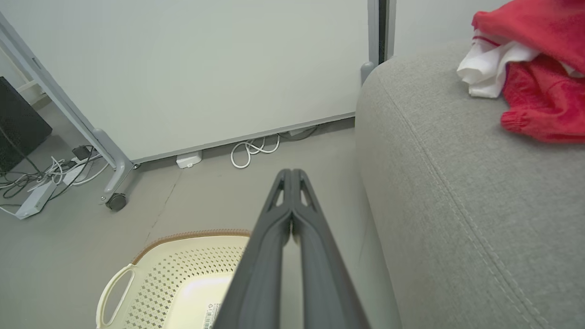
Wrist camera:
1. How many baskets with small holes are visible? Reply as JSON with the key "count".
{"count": 1}
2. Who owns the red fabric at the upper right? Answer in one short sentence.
The photo can't show who owns it.
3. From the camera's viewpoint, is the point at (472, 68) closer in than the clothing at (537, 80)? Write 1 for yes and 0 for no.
0
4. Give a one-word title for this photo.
Laundry
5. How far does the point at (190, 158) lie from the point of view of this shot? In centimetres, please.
91.0
